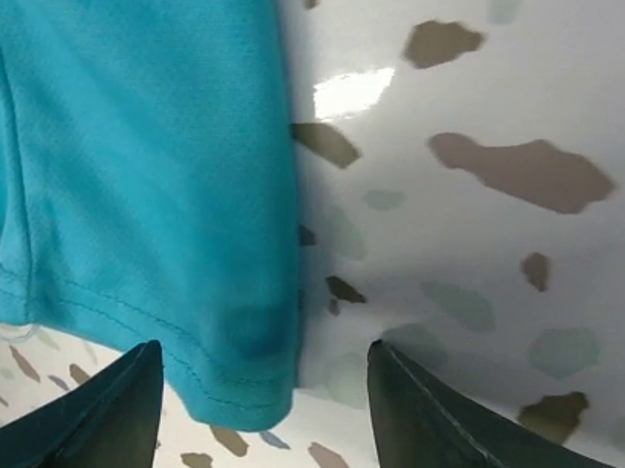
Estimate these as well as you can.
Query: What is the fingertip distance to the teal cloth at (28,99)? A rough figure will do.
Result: approx. 3 in
